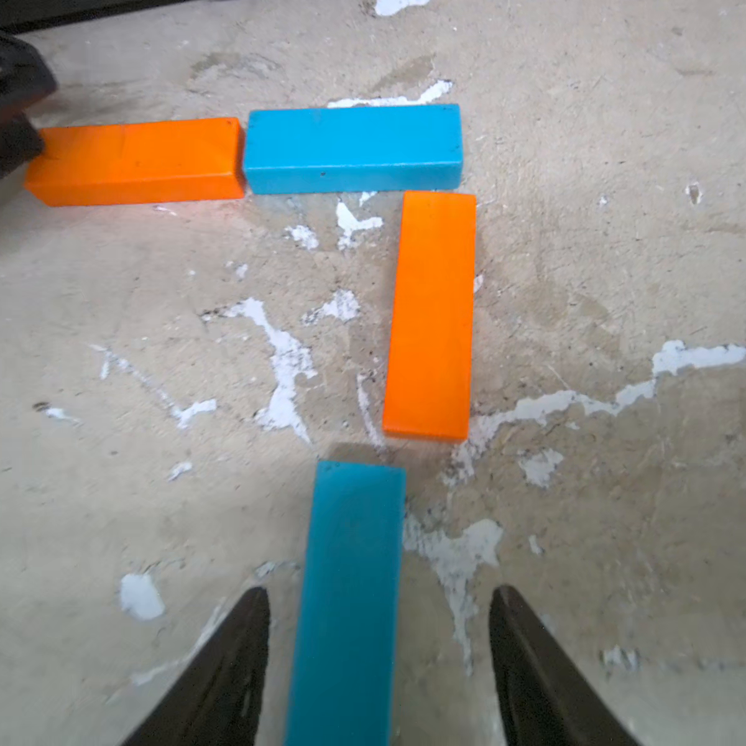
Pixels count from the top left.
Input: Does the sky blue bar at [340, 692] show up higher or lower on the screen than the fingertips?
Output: lower
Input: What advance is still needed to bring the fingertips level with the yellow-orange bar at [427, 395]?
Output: 6.1 cm
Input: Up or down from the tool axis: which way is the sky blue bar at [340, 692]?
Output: down
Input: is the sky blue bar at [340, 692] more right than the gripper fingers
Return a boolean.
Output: false
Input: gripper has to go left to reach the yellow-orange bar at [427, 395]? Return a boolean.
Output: false
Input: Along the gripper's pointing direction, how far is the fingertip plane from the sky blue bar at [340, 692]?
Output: 0.5 cm
